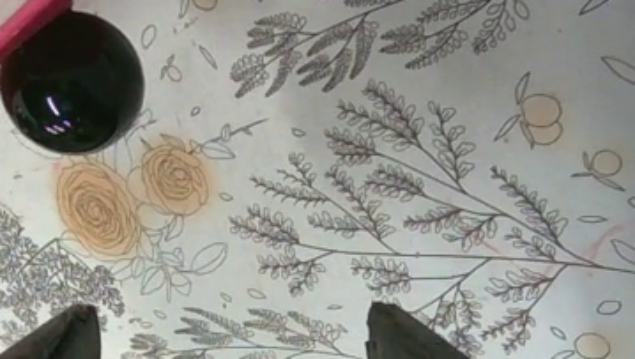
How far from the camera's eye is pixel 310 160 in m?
0.231

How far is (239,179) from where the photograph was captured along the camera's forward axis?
24.5 centimetres

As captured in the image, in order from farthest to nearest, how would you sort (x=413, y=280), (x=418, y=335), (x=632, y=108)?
(x=413, y=280) > (x=632, y=108) > (x=418, y=335)

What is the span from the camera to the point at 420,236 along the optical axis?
0.226m

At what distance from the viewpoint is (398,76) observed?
21.0 cm

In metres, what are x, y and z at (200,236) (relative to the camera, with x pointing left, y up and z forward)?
(0.041, -0.020, 0.261)

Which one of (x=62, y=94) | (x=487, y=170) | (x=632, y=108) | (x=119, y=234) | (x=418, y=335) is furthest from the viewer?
(x=119, y=234)

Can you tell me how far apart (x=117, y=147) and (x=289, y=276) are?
0.075 meters

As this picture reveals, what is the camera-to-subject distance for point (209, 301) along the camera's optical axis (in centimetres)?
27.2

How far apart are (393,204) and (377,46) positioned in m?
0.046

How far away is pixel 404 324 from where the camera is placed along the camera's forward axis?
128mm

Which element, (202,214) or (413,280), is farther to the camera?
(202,214)

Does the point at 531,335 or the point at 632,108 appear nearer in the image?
the point at 632,108

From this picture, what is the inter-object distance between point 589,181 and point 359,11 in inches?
2.87

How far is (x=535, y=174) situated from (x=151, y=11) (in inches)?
4.78

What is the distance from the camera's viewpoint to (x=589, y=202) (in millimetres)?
202

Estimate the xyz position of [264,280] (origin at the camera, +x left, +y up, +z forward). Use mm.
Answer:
(18, -34, 257)

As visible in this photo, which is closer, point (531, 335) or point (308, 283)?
point (531, 335)

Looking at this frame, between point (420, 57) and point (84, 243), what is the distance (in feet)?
0.506

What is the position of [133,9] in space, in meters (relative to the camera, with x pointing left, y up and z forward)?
(0.057, 0.053, 0.236)

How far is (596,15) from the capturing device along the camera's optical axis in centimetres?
18.4

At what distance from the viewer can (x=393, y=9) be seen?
0.665 feet
